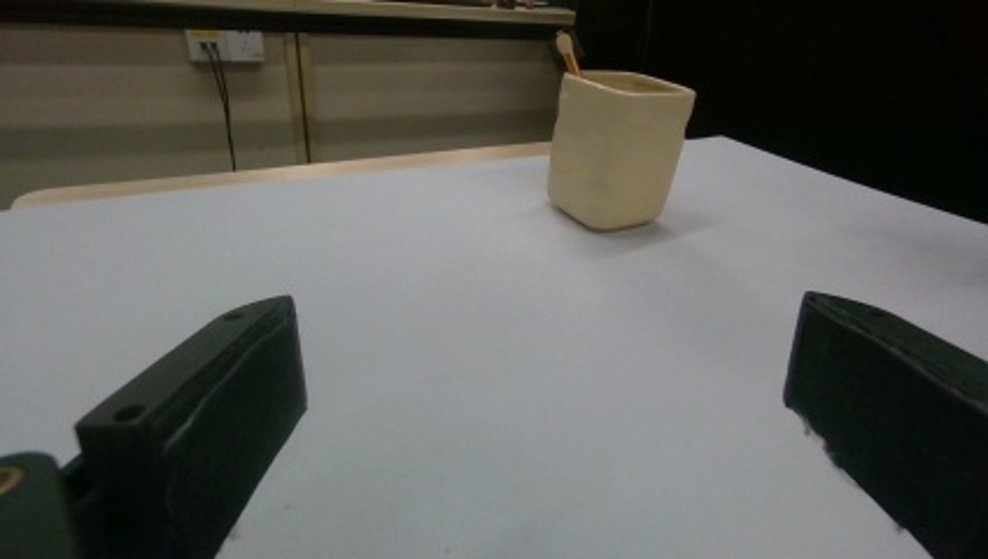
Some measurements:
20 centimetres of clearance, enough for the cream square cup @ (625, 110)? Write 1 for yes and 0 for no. 1
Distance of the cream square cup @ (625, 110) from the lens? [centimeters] 35.5 centimetres
